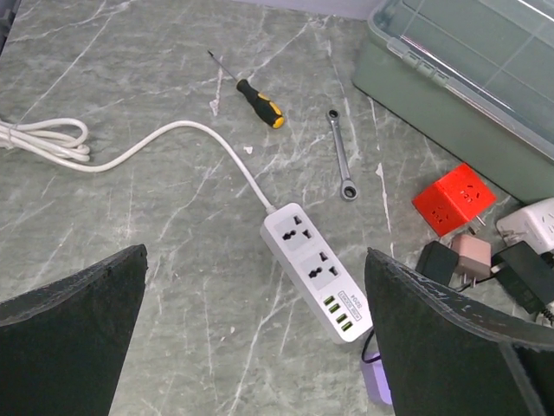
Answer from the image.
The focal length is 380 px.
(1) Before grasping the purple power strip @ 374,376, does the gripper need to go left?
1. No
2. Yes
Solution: 1. No
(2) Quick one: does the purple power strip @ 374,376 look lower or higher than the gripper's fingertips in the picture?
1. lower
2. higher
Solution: 1. lower
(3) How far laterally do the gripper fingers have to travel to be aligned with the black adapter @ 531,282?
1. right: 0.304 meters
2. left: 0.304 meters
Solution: 1. right: 0.304 meters
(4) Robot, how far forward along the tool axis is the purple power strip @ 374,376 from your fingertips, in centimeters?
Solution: 2.6 centimeters.
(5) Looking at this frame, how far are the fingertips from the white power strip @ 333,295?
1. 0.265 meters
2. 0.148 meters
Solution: 1. 0.265 meters
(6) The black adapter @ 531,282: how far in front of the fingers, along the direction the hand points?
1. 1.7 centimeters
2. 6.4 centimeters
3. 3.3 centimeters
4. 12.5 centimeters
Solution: 4. 12.5 centimeters
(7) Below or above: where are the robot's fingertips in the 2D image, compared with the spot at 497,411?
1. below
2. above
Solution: 2. above
